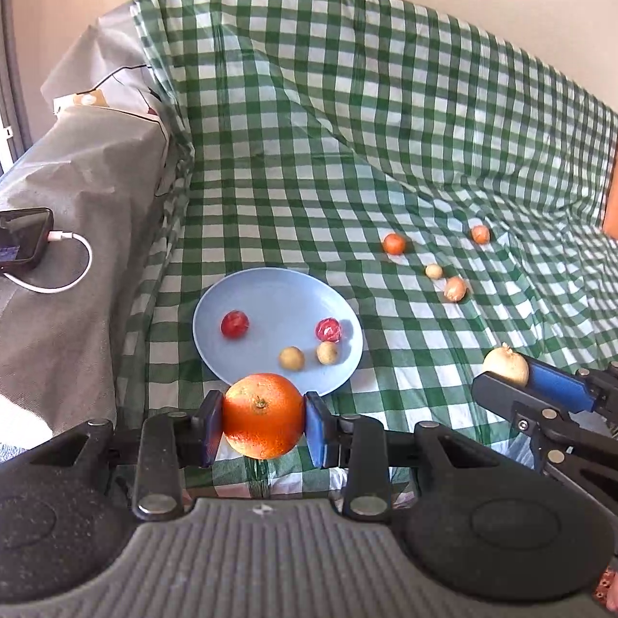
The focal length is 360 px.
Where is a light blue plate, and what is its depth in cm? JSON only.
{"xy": [282, 302], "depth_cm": 45.6}
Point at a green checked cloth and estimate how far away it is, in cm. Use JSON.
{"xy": [330, 122], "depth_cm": 62.8}
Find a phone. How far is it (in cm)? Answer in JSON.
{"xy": [6, 242], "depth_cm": 24.8}
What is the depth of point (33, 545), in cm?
4.0
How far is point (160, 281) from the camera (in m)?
0.444
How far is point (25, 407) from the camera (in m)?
0.216
